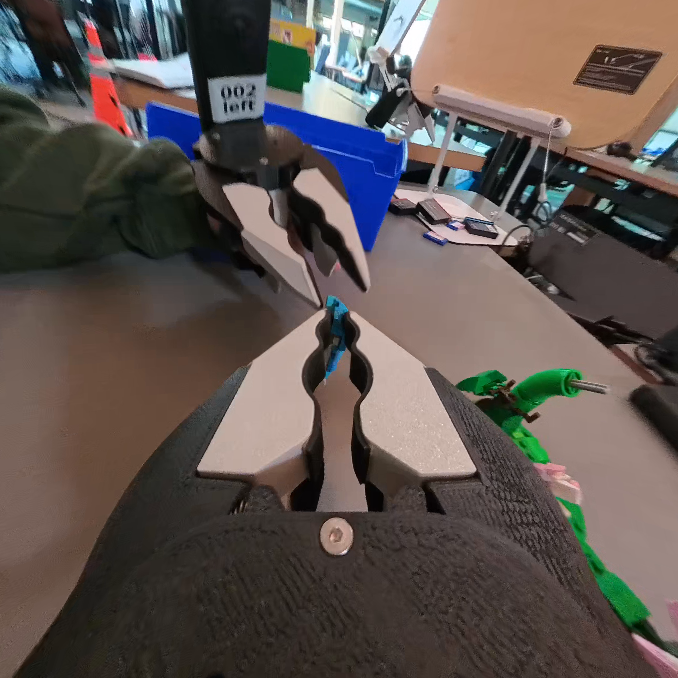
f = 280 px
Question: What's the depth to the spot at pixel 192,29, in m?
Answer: 0.151 m

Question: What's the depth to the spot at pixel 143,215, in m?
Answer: 0.257 m

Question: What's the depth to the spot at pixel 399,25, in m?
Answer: 0.706 m

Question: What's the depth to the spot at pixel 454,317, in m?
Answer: 0.306 m

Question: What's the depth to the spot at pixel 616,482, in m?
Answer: 0.198 m

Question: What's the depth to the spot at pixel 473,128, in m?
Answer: 2.489 m

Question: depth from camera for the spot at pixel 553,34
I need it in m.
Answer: 0.370 m

